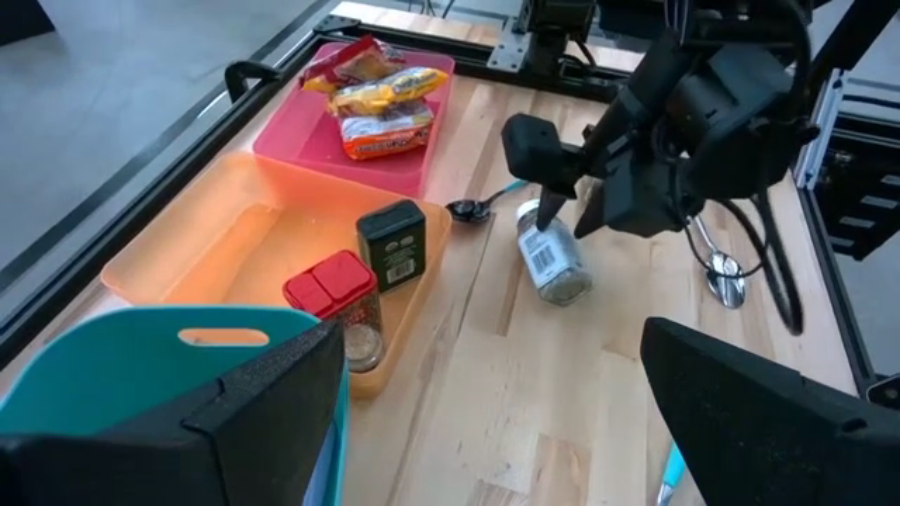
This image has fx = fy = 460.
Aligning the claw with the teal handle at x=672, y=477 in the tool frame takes 15.9 cm right and 22.4 cm down.
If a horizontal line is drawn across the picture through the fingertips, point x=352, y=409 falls below it.
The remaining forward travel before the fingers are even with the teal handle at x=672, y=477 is 17.4 cm.
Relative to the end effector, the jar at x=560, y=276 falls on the right.
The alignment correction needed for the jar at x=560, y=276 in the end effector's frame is 8.8 cm right and 10.7 cm down.
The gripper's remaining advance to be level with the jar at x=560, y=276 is 29.8 cm.
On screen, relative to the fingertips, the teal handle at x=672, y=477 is lower.
